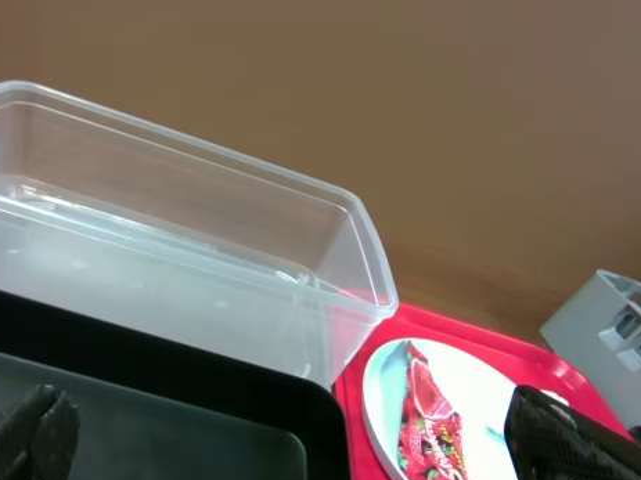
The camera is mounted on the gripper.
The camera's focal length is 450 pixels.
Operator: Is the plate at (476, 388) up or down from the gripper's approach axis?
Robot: Move the gripper down.
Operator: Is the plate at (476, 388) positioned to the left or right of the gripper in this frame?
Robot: I'm going with right.
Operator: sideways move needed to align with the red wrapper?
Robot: Approximately 0.097m right.
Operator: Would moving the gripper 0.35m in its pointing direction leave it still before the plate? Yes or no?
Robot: no
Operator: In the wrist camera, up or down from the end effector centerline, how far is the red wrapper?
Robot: The red wrapper is 0.189m down.
